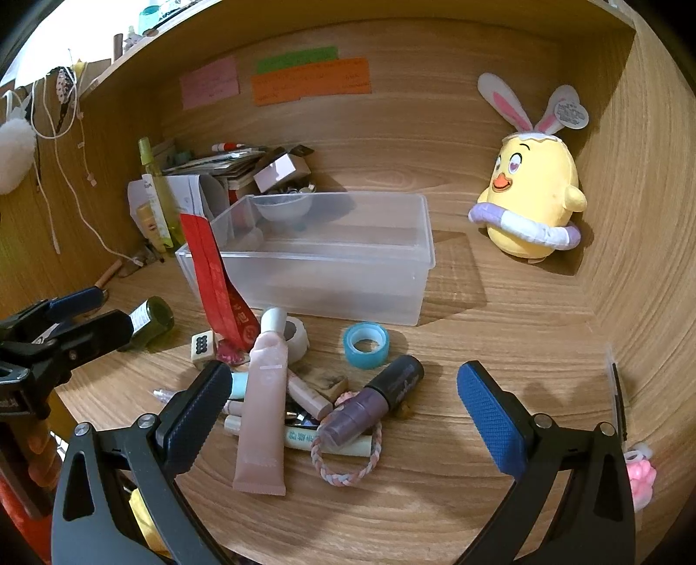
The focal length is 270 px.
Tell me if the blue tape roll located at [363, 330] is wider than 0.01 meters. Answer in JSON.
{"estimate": true}

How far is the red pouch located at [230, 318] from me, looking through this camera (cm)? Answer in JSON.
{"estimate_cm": 20.6}

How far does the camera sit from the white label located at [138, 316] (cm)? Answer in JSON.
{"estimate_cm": 21.6}

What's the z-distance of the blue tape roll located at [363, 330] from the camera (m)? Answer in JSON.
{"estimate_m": 0.234}

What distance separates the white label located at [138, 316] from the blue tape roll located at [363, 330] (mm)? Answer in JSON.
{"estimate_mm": 228}

